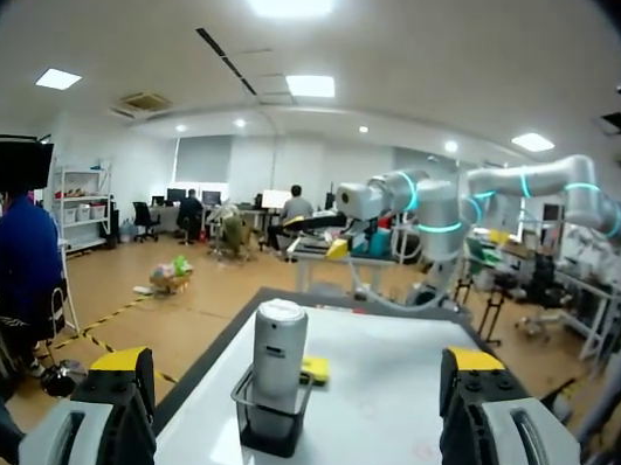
camera-to-spot at column 433, row 348 distance:
49 centimeters
lens-to-spot at column 232, row 450 distance:
20 centimeters
camera range gap the spot at column 266, row 221 over the spot at column 423, row 214:
436 centimeters
the spot at column 107, row 202 behind the probe at column 280, row 348 (depth):
332 centimeters
the spot at column 226, row 81 / the probe at column 280, row 348 distance:
352 centimeters
d(the spot at column 107, row 202, the spot at column 266, row 221):
329 centimeters
farther one between the spot at column 257, row 257 and the spot at column 226, row 81:
the spot at column 257, row 257
the spot at column 232, row 450 ↔ the spot at column 257, row 257 distance:
416 centimeters
